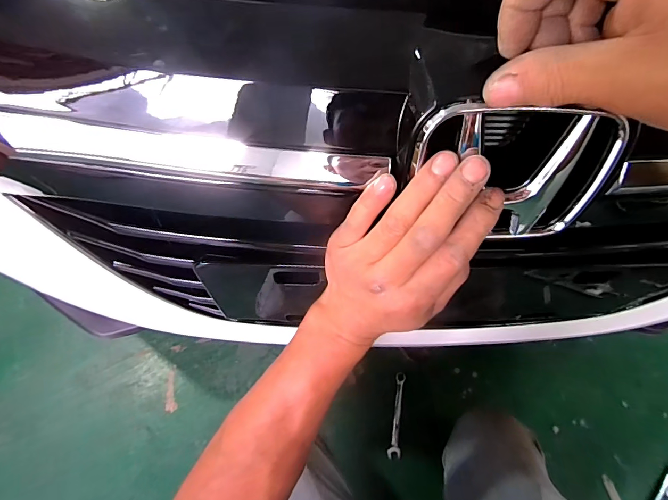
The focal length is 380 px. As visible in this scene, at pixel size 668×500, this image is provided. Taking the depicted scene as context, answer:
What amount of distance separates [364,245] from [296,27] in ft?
0.435

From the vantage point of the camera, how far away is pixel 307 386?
30.3cm

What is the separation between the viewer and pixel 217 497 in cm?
29.5

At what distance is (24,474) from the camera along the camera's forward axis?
0.805 m

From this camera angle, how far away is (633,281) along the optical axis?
3.145 feet

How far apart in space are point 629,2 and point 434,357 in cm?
85.5

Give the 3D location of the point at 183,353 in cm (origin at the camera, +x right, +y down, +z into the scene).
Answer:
(-35.9, 24.9, 92.2)

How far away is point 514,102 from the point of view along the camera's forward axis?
0.611ft

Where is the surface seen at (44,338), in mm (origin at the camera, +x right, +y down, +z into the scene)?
(-707, 217, 948)

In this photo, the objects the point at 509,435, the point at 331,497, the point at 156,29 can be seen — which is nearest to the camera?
the point at 156,29

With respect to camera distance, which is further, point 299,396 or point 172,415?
point 172,415

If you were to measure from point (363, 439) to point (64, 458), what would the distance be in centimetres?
63.4

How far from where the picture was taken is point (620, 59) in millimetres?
145

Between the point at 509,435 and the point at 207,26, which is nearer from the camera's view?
the point at 207,26

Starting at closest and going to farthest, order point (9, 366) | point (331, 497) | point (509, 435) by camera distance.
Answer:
point (331, 497), point (509, 435), point (9, 366)

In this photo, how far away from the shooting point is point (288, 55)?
21.5cm

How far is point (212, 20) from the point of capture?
21.8 cm

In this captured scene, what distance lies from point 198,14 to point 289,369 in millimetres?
249

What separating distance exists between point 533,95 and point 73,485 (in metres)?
1.036

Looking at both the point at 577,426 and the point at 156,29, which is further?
the point at 577,426

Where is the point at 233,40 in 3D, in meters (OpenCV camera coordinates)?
(-0.056, -0.118, 0.216)

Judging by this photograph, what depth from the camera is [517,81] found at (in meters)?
0.178

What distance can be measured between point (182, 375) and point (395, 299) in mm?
807
